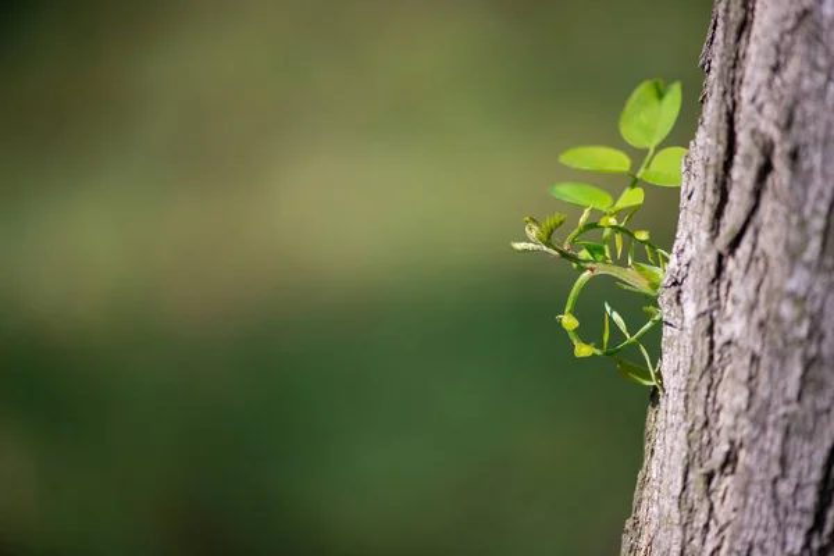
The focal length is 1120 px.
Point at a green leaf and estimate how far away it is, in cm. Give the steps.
Pixel: (597, 159)
Edge pixels: (559, 156), (630, 163)
Span in the image = √((630 − 559)² + (163 − 156)²) = 71 px
Actual span ≈ 2.3 cm
Distance from the camera = focal length × actual span / span in the image = 1120 × 2.3 / 71 = 36.3 cm
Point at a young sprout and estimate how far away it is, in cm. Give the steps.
Pixel: (615, 227)
Edge pixels: (601, 355), (642, 82)
Span in the image = √((642 − 601)² + (355 − 82)²) = 276 px
Actual span ≈ 8.9 cm
Distance from the camera = focal length × actual span / span in the image = 1120 × 8.9 / 276 = 36.1 cm
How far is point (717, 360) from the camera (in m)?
0.325
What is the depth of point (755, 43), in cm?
31.1
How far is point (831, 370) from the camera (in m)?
0.307
